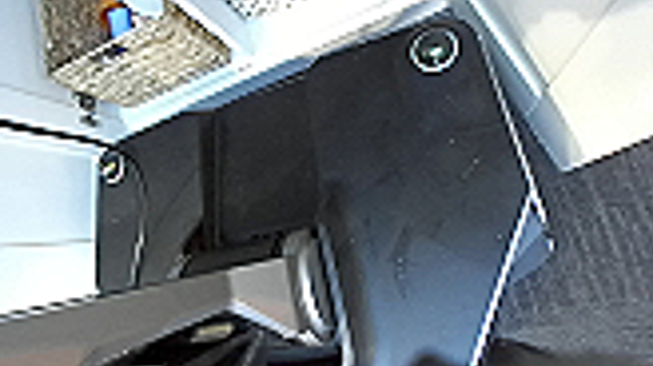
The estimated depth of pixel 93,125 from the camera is 76.6 cm.
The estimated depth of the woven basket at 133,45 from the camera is 62.5 cm.
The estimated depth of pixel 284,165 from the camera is 51.6 cm.
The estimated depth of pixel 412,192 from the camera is 41.2 cm.
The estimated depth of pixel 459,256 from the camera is 38.1 cm.
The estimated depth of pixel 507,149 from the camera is 38.8 cm.
